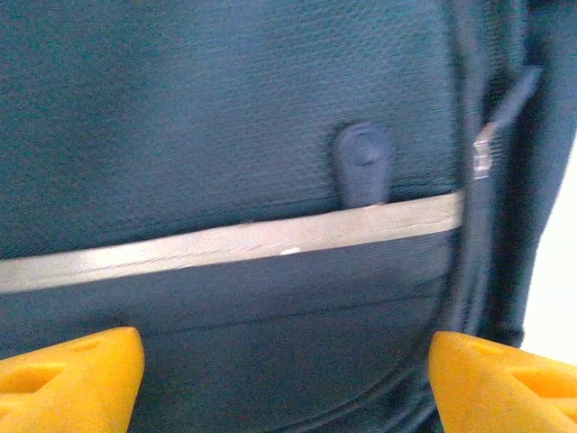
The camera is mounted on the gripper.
What's the camera's distance to the point at <61, 114>?
A) 4 inches
B) 2 inches
C) 6 inches
A)

Compute the norm of the vector from the point at <158, 53> to the point at <186, 322>.
A) 6 inches
B) 3 inches
C) 11 inches
B)

Camera-to-point at <158, 53> range?
A) 7 inches
B) 2 inches
C) 4 inches
C)

How much distance separates the camera from the point at <216, 43>?
A) 4 inches
B) 2 inches
C) 3 inches
D) 1 inch
A)

How much distance lies between the point at <61, 114> and the point at <519, 378>, point to point?
A) 2 inches
B) 5 inches
B)

What depth would a depth sensor at the camera report for the point at <519, 378>?
A) 4 inches
B) 3 inches
B)

Is it more than 10 inches from the camera to the point at <507, 217>?
A) Yes
B) No
B)

